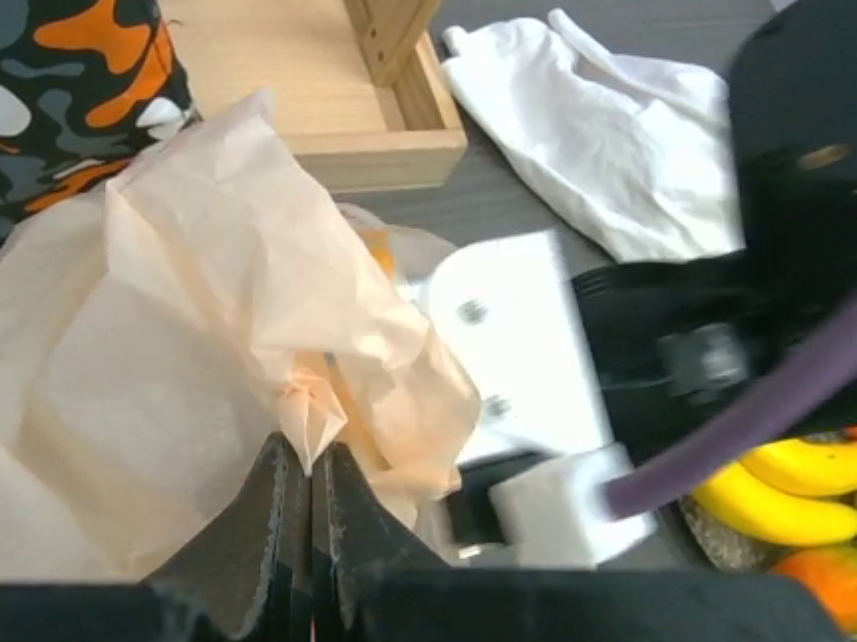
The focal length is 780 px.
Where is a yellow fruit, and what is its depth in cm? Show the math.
Location: (732, 495)
Edge pixels: (764, 540), (783, 494)
Span in the image = sqrt((783 - 764)^2 + (540 - 494)^2) = 50 px
Physical span ≈ 3.3 cm
Depth = focal length * physical span / span in the image = 780 * 3.3 / 50 = 51.5 cm
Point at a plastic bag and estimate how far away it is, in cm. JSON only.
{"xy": [78, 402], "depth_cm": 17.6}
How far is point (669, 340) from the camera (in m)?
0.210
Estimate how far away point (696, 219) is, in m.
0.604
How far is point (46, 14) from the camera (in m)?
0.221
